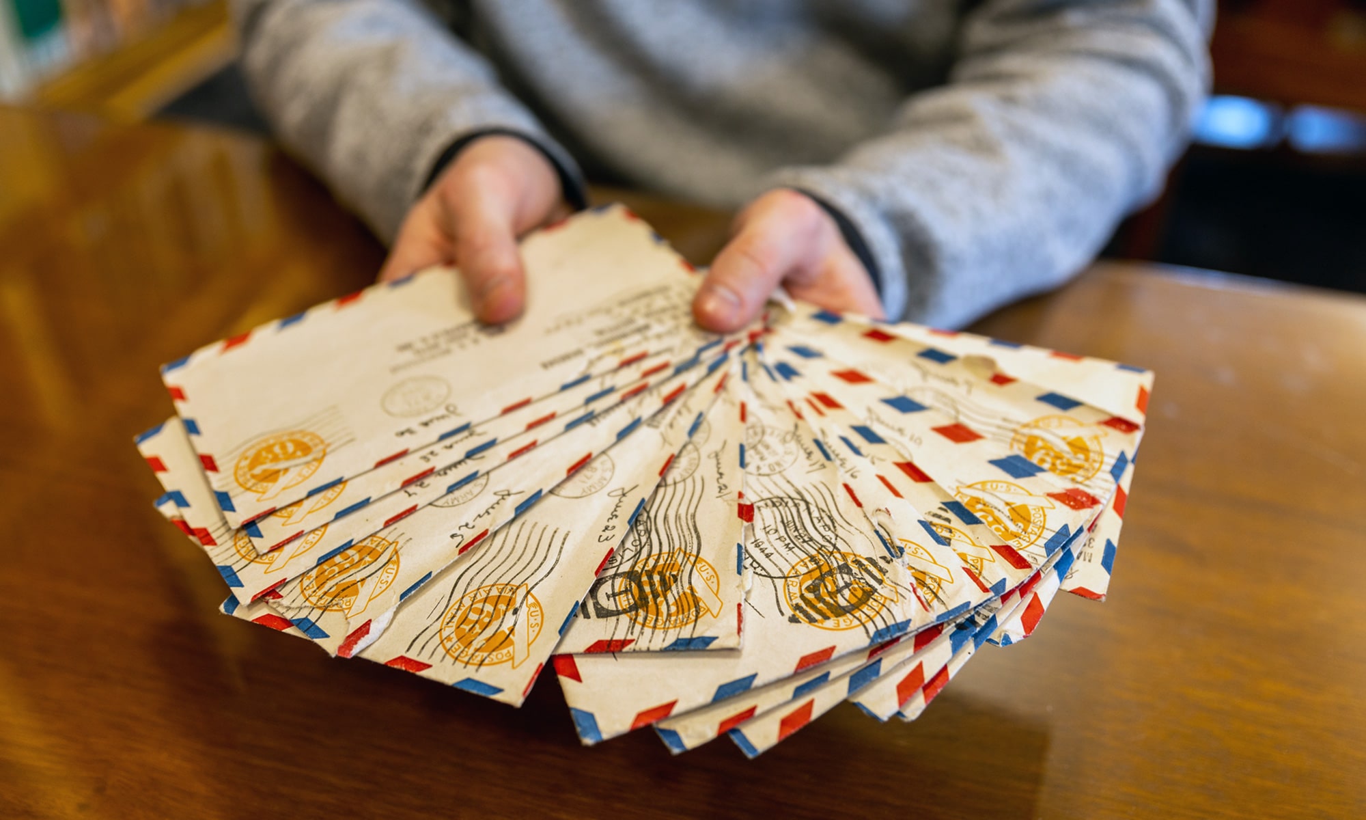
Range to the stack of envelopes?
12.4 in.

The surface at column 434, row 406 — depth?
13.5 in.

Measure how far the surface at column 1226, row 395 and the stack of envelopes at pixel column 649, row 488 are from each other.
9.1 in.

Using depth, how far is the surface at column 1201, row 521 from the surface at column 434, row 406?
9.8 in.

